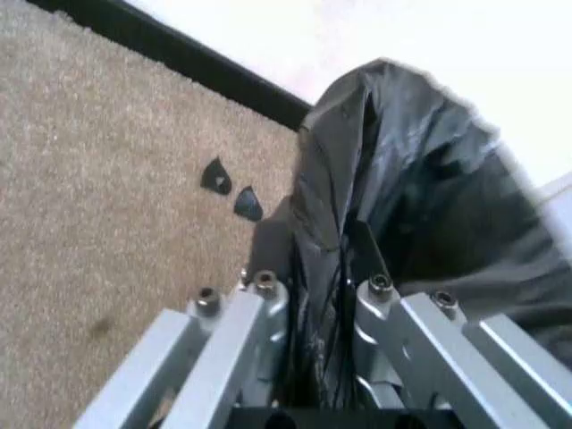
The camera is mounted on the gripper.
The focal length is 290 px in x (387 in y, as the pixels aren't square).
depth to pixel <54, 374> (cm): 24.0
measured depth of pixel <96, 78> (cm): 37.3
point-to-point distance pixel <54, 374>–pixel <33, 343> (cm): 2.7
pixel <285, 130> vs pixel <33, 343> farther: pixel <285, 130>
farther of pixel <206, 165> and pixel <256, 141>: pixel <256, 141>
